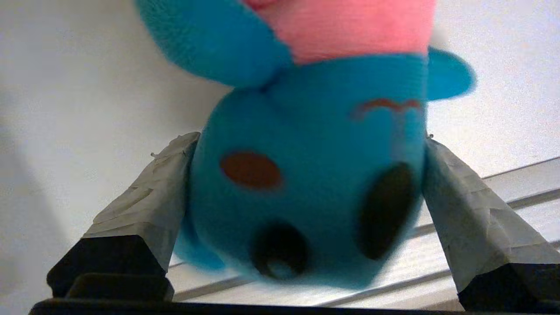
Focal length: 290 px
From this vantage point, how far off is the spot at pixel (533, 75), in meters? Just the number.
0.172

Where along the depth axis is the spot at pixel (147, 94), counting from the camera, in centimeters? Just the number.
17.1

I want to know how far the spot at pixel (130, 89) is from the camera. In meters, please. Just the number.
0.170

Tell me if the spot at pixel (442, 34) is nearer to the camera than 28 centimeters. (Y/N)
Y

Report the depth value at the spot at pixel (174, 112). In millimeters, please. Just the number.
174

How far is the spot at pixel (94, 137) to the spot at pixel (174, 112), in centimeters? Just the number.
5.5

